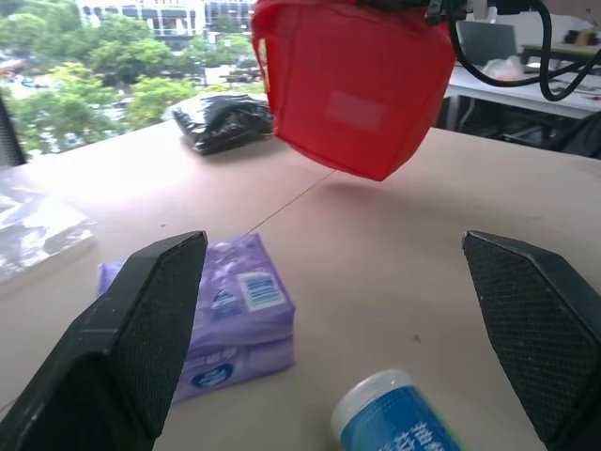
From where the picture was taken, the black crinkly bag near 223,121 is about 579 mm away.
The distance from the camera to pixel 213,318 comes out to 221 mm.
Pixel 25,290 lies at roughly 319 mm from the camera.
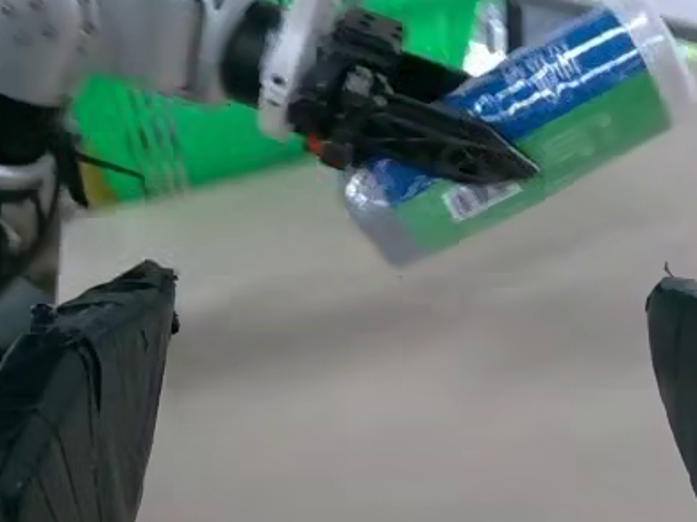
From where the picture was taken, the held bottle near 526,122 is about 305 mm away.
The distance from the camera to pixel 136,494 comes out to 83 mm.
Pixel 193,24 lies at roughly 309 mm from the camera.
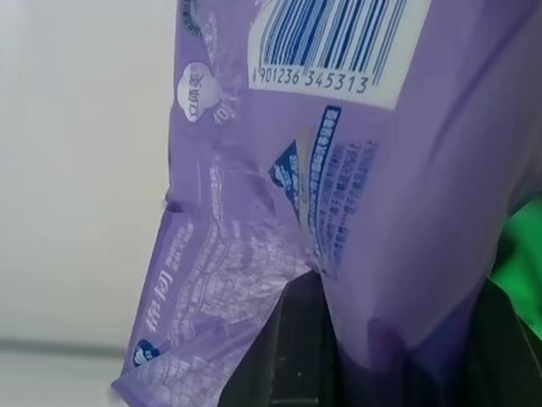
From where the picture was taken, pixel 310,303 is about 71 mm away.
The distance from the camera to the purple tissue pack near 379,152 comes out to 66 mm.
Pixel 232,182 lies at roughly 126 mm from the camera.
